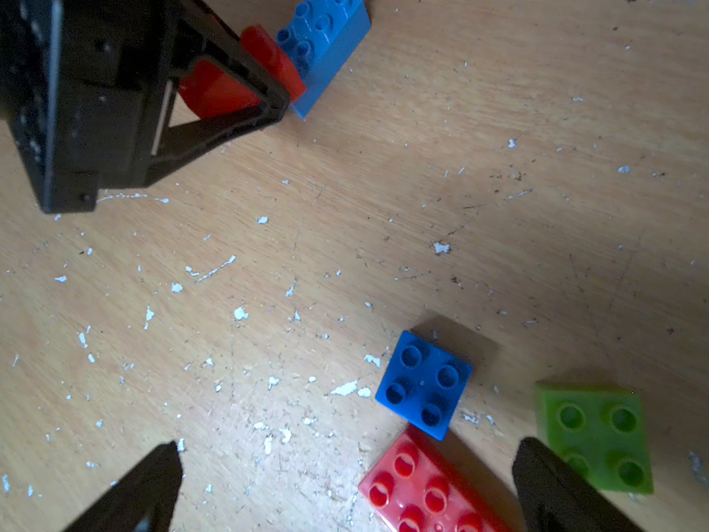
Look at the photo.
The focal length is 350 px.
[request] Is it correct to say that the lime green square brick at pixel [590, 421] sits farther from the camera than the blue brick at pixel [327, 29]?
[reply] no
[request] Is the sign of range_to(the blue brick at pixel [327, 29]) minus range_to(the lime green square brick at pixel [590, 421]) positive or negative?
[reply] positive
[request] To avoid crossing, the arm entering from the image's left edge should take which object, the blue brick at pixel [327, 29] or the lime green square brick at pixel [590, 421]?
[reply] the blue brick
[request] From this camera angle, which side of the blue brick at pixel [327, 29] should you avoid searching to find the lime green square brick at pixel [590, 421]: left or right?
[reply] left
